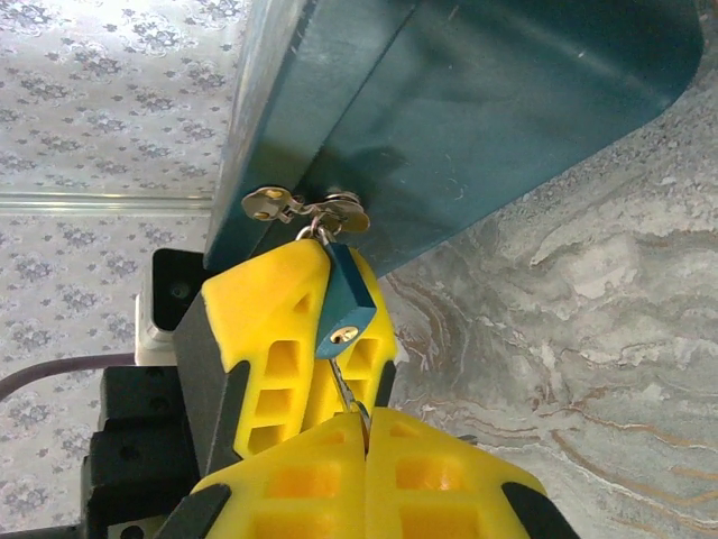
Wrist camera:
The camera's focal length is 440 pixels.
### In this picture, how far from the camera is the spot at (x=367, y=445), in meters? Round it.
Around 0.08 m.

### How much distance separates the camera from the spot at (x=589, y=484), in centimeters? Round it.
Around 14 cm.

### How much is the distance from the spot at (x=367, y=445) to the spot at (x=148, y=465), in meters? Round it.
Around 0.09 m.

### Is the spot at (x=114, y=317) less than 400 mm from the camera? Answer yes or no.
No.

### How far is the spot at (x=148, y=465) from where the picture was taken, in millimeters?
Around 135 mm.

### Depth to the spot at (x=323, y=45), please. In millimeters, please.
Around 75 mm.

